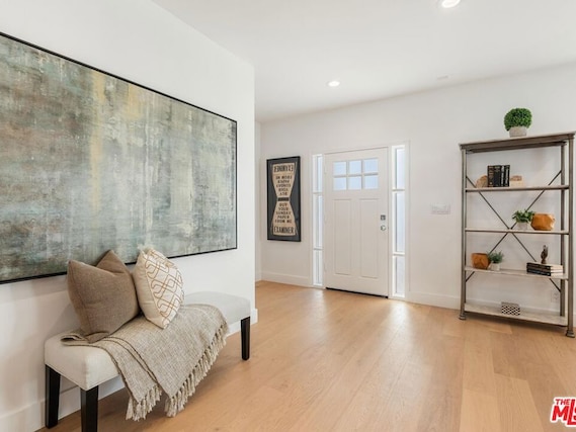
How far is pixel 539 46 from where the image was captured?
2896 mm

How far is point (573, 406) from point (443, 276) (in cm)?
197

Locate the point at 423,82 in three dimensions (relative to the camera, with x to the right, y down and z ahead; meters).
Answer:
(1.53, -1.52, 3.66)

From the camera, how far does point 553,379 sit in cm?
221

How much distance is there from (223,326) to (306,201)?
2.98m

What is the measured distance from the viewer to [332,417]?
1.76 metres

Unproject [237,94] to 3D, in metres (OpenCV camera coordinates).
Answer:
(-0.49, -1.17, 3.03)

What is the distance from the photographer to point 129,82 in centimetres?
202

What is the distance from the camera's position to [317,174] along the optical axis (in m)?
4.82

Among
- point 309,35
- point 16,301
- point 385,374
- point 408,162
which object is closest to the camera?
point 16,301

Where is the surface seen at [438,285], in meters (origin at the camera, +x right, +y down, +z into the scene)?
(1.81, 0.84, 3.88)

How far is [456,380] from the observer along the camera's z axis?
217cm

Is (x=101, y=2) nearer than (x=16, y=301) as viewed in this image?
No

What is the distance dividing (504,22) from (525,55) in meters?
0.76

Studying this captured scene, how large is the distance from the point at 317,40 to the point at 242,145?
1134mm

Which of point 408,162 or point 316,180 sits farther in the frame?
point 316,180

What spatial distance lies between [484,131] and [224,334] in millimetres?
3492

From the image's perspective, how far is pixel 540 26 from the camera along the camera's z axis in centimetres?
259

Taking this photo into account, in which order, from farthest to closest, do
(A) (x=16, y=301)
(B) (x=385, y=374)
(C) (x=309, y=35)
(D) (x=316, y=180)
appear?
(D) (x=316, y=180) > (C) (x=309, y=35) > (B) (x=385, y=374) > (A) (x=16, y=301)

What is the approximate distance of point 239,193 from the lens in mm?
3075

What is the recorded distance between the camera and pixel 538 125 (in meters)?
3.40

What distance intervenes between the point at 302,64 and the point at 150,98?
166 centimetres
